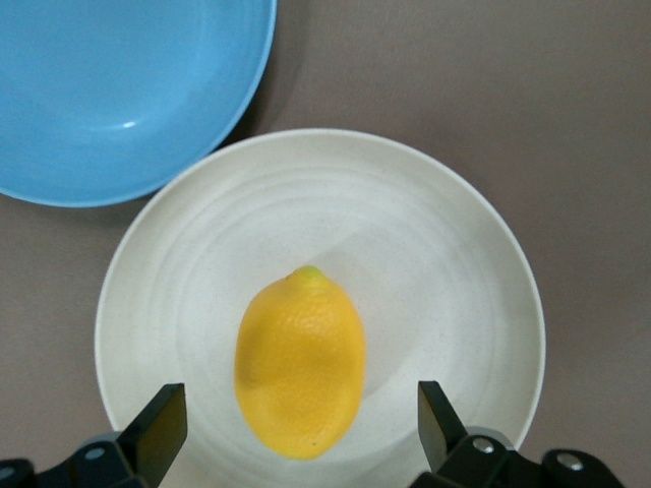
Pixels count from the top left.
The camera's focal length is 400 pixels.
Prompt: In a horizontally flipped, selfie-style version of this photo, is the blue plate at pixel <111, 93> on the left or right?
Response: right

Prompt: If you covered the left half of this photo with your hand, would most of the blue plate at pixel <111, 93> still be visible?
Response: no

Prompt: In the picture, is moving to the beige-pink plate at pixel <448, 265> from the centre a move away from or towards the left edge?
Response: away from

